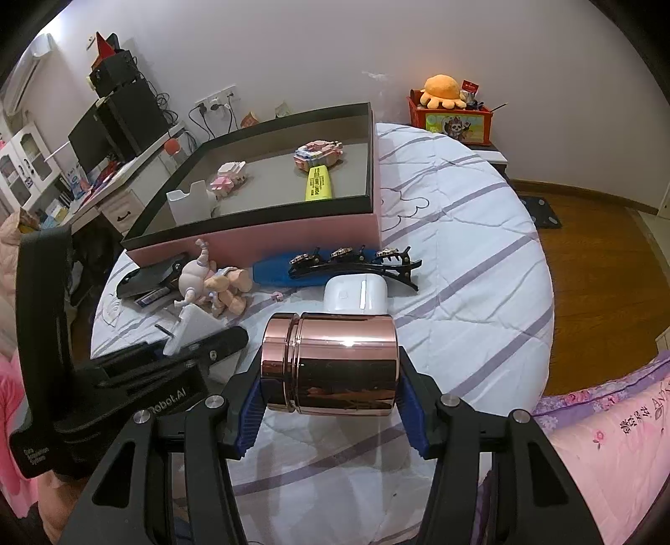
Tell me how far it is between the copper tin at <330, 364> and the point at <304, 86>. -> 122.5 centimetres
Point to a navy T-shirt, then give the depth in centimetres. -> No navy T-shirt in view, so I can't say.
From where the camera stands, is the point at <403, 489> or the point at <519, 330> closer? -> the point at <403, 489>
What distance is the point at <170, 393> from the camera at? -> 9.4 centimetres
